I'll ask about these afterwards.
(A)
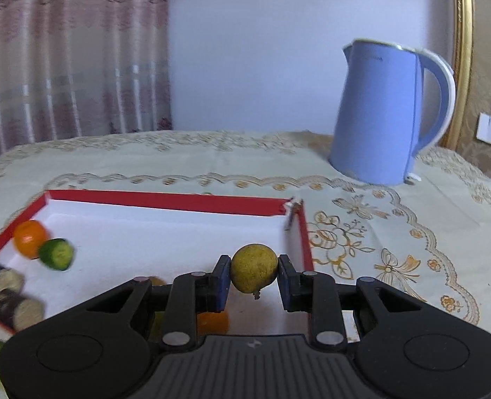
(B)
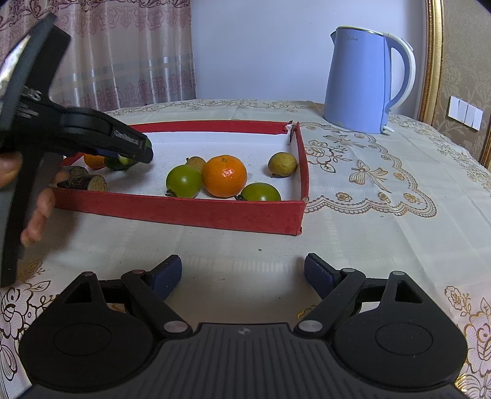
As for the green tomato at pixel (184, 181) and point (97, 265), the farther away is the green tomato at pixel (184, 181).
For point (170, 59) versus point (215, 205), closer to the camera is point (215, 205).
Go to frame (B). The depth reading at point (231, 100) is 59.7 centimetres.
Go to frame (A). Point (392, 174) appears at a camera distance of 37.2 centimetres.
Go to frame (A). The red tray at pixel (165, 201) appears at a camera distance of 26.5 centimetres.
